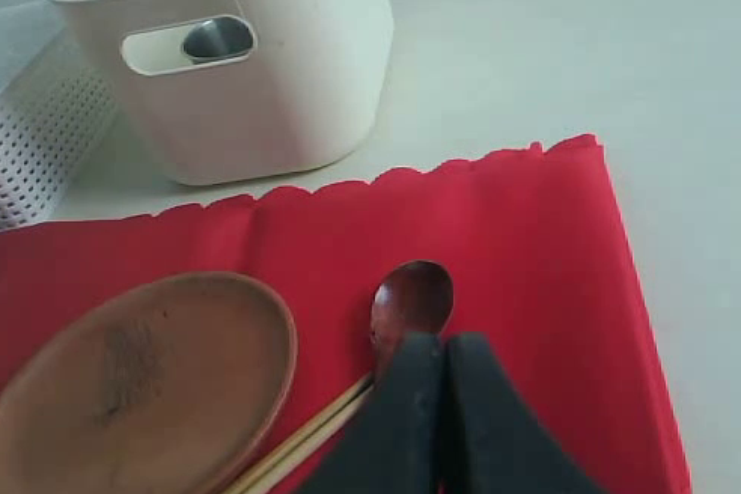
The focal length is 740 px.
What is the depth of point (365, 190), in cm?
45.0
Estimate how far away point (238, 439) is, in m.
0.319
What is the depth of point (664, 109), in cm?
45.8
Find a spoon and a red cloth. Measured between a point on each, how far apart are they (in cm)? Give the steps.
Spoon: pixel (413, 301), depth ≈ 35.7 cm
Red cloth: pixel (523, 225), depth ≈ 38.9 cm
Offset across the image ≈ 6.7 cm
Depth offset = 38.9 - 35.7 = 3.2 cm
Straight-line distance = √(offset across the image² + depth offset²) = √(6.7² + 3.2²) = 7.4 cm
